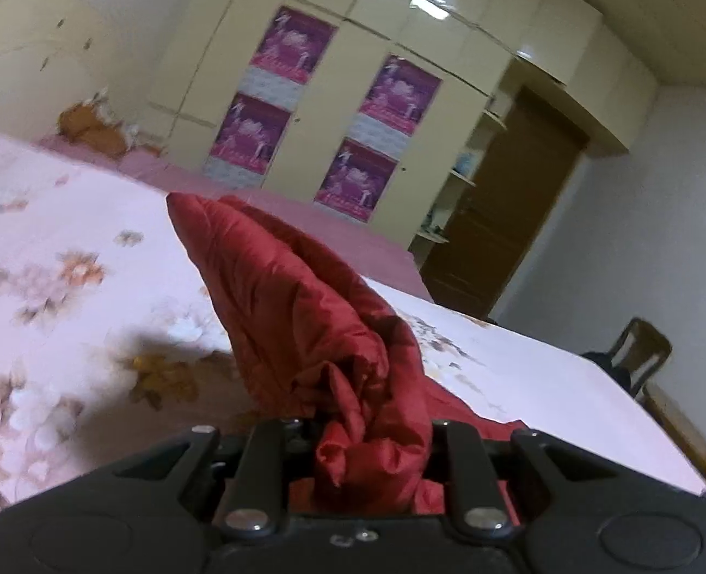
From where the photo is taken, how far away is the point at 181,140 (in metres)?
2.221

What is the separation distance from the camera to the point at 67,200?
46.8 centimetres

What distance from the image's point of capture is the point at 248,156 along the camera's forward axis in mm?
2339

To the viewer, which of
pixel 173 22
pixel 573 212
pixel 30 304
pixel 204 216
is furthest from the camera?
pixel 573 212

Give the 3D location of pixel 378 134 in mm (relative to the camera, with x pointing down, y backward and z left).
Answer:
(-934, -2373, -150)

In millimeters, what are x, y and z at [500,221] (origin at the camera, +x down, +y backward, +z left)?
(-537, -3128, -1193)

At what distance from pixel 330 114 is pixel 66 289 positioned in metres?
2.221

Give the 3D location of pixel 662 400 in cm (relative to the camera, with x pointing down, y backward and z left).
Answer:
(57.8, -161.4, -162.4)

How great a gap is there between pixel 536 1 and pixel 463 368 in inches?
104.90

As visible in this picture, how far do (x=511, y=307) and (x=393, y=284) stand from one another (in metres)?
2.137

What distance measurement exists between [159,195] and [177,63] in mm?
1946

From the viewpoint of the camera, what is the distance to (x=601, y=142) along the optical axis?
2.807 m

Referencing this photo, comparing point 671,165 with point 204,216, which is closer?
point 204,216

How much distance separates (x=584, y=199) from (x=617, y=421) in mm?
2773

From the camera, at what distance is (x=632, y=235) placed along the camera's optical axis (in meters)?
2.321

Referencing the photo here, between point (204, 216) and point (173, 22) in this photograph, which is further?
point (173, 22)

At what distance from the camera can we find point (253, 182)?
2408 mm

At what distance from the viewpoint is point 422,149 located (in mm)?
2442

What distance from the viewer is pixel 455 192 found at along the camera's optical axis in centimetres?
297.5

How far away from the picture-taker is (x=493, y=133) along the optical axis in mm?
2781

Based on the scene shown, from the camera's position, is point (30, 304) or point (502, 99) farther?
point (502, 99)

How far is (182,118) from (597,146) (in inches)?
125.32

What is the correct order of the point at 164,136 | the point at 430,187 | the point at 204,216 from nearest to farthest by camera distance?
the point at 204,216 < the point at 164,136 < the point at 430,187
